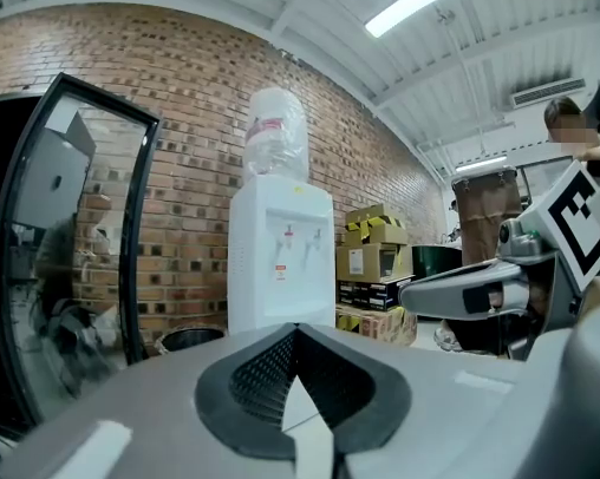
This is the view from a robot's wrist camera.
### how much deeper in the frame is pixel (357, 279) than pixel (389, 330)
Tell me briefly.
Something like 0.233 metres.

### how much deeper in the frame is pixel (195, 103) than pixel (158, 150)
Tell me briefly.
Something like 0.103 metres.

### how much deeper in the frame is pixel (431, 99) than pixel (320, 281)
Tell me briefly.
Something like 1.532 metres.

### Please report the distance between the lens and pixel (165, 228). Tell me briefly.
0.633 metres from the camera.

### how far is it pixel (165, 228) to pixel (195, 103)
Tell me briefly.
They're about 0.696 metres apart.

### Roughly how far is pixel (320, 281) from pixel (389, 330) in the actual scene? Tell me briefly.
I'd say 0.568 metres.

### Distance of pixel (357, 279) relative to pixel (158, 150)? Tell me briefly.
Looks like 1.258 metres.

